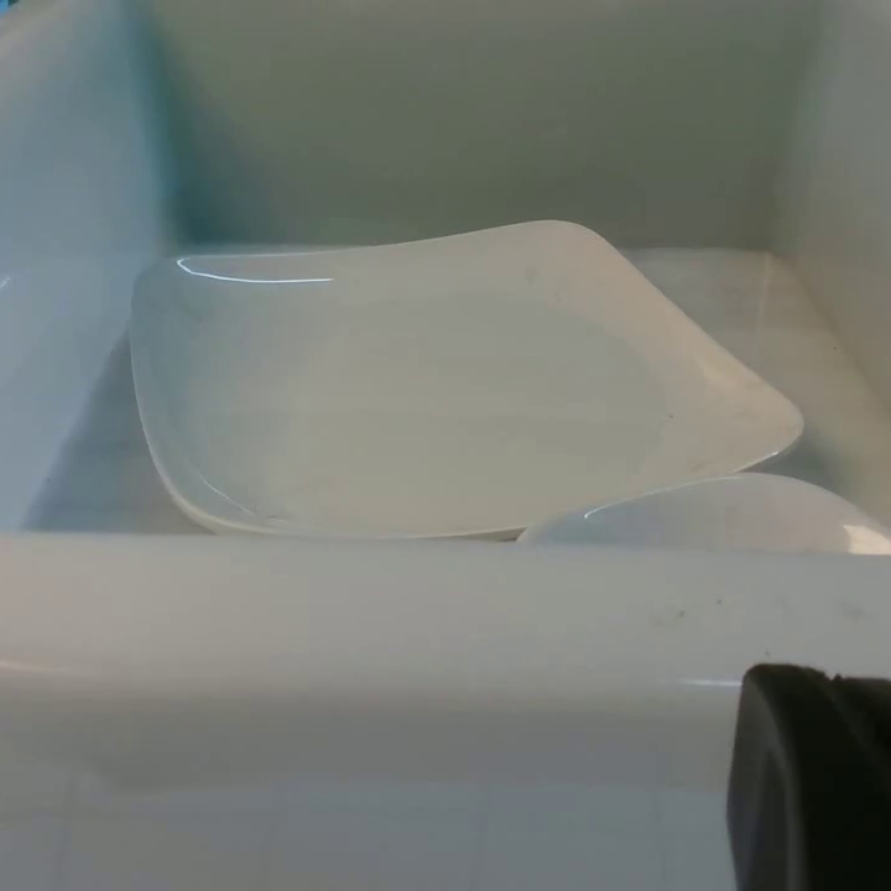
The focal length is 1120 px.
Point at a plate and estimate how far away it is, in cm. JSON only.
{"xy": [438, 387], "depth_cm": 46.1}
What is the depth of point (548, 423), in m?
0.440
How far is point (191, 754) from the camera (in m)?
0.146
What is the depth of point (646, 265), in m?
0.586
